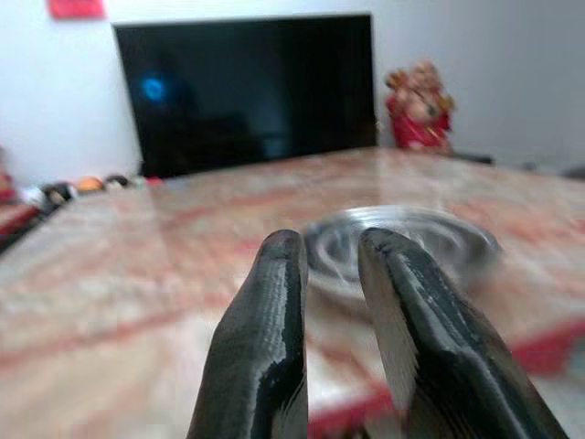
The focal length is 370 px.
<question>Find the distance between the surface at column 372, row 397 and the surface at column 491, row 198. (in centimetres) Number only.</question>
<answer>43.1</answer>
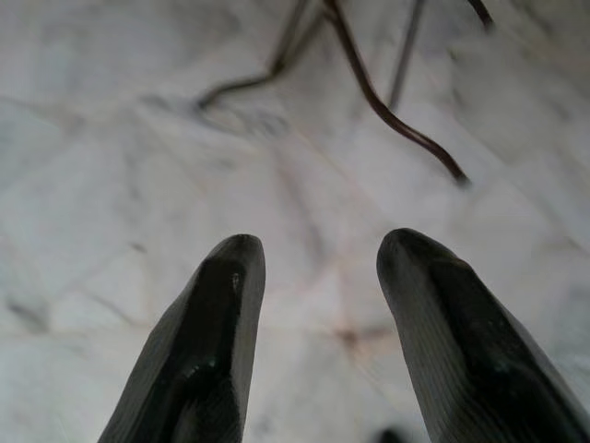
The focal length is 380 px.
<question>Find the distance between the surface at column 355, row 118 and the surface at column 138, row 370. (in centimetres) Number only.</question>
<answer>88.3</answer>
